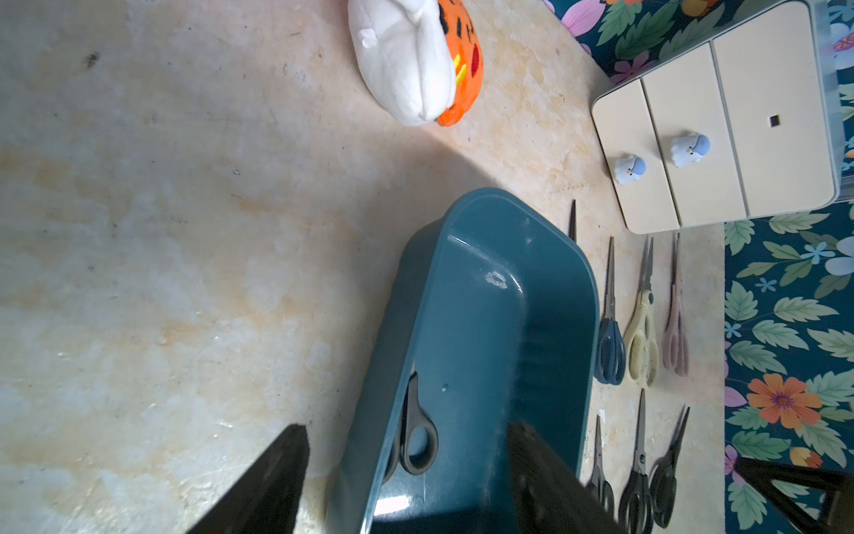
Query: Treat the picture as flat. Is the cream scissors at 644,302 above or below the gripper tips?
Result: above
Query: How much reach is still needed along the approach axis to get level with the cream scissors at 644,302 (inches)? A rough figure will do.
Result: 11 in
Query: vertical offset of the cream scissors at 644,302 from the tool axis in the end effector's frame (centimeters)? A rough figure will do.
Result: down 13 cm
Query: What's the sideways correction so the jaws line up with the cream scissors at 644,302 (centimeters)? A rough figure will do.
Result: right 31 cm
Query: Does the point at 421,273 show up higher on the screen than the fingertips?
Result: yes
